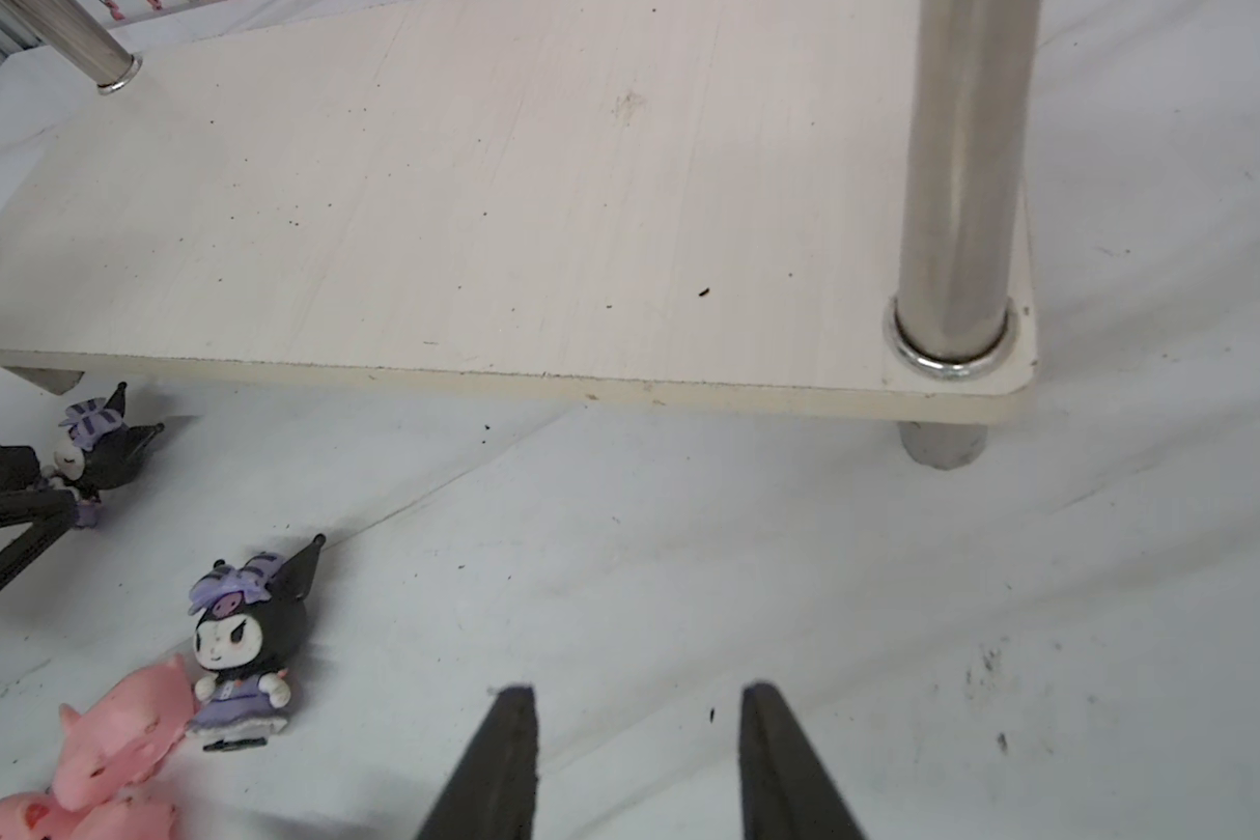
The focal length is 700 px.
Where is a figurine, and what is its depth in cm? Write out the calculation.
Location: (251, 609)
Endpoints: (195, 629), (297, 648)
Apparent size = √((297 − 195)² + (648 − 629)²) = 104 px
Actual size ≈ 3.6 cm
Distance = focal length × actual size ÷ apparent size = 700 × 3.6 ÷ 104 = 24.2 cm
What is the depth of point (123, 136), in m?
0.39
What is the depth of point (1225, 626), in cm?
18.6
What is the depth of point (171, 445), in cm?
34.8
